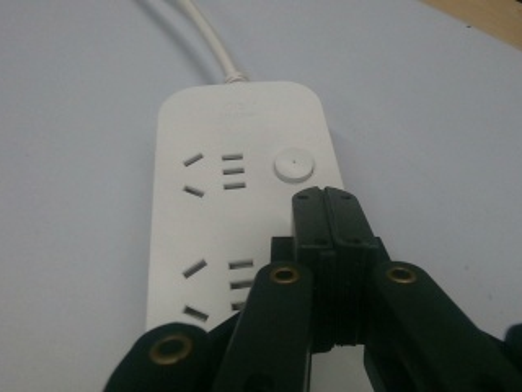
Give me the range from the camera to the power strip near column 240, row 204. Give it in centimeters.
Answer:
About 11.9 centimeters.
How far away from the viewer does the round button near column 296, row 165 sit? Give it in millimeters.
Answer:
About 127 millimeters.
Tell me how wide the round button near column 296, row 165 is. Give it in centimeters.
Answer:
About 1.4 centimeters.
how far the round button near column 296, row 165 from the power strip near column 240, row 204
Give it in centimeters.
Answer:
About 2.5 centimeters.
